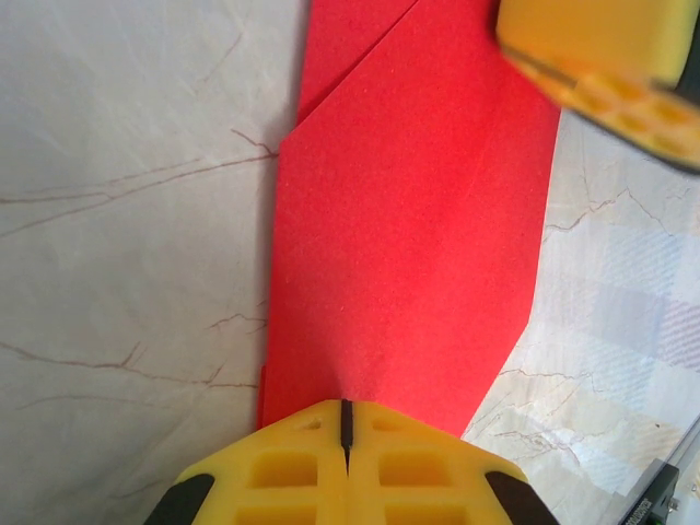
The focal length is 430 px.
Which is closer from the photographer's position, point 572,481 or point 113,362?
point 113,362

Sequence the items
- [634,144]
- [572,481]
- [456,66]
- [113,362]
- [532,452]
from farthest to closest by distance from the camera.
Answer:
1. [572,481]
2. [532,452]
3. [634,144]
4. [456,66]
5. [113,362]

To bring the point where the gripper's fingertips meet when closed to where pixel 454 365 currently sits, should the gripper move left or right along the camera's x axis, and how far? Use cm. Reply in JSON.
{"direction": "right", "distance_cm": 3.0}

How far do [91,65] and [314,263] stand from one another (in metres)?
0.04

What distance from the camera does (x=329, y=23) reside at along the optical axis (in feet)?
0.23

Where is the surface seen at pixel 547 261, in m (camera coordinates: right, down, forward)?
(0.069, -0.001, 0.145)

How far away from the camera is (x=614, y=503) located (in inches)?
11.68

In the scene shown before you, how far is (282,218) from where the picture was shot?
0.07 m

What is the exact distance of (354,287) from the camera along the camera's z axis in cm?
8.7

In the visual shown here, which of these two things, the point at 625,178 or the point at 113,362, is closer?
the point at 113,362

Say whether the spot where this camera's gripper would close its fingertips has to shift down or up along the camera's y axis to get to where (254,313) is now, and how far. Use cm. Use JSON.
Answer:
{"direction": "up", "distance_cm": 2.7}

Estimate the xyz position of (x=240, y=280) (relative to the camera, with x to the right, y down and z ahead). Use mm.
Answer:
(-17, 3, 72)

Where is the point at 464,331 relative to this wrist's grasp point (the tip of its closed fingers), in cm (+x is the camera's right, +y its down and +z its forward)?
(3.2, -1.6, 2.6)

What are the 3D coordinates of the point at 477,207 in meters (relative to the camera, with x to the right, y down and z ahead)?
(0.034, -0.014, 0.109)

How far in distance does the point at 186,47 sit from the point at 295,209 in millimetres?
29

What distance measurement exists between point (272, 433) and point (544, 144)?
0.351 feet

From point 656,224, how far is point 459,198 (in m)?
0.17

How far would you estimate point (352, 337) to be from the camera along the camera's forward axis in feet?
0.29

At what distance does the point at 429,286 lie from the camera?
0.339 ft

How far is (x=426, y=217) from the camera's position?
0.316 ft

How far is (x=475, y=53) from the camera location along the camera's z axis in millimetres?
95

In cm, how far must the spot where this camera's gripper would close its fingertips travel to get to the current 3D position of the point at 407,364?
2.2

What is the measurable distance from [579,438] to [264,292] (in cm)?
20.5

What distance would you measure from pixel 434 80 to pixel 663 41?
0.04m

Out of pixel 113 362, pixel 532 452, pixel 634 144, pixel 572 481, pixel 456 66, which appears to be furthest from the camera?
pixel 572 481

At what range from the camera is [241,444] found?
7.1 cm

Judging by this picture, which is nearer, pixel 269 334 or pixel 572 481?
pixel 269 334
